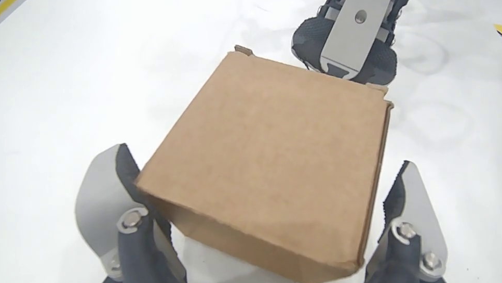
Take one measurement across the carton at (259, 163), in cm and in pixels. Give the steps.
Actual size ≈ 8.4 cm
Endpoints: (164, 138), (375, 195)
Size in the image = √((375 - 164)² + (195 - 138)²) = 219 px
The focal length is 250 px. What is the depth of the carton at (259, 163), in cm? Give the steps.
Distance = focal length · actual size / size in the image = 250 · 8.4 / 219 = 9.6 cm
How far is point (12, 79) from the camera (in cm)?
21.3
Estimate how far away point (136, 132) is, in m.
0.193
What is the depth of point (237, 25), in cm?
27.0
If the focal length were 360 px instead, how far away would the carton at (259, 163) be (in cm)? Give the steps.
Distance = focal length · actual size / size in the image = 360 · 8.4 / 219 = 13.8 cm
